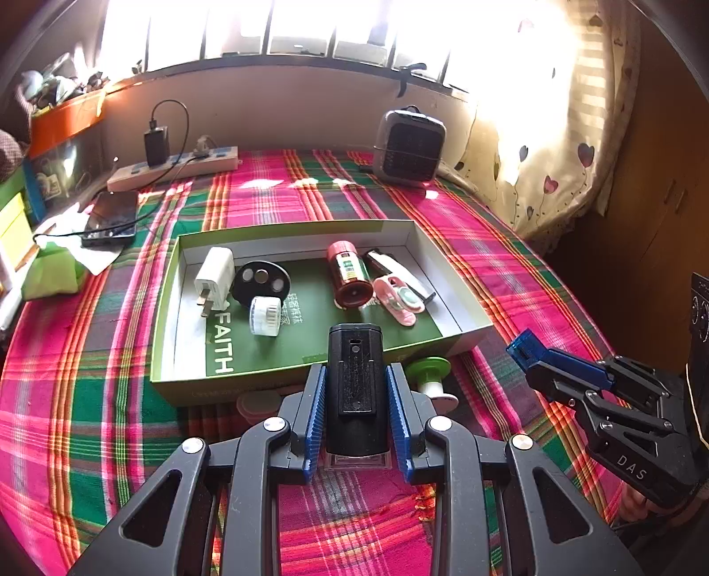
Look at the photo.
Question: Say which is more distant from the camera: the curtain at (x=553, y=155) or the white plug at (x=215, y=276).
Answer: The curtain.

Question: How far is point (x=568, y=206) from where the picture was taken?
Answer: 49.7 centimetres.

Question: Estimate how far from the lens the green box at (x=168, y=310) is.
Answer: 16.7 centimetres.

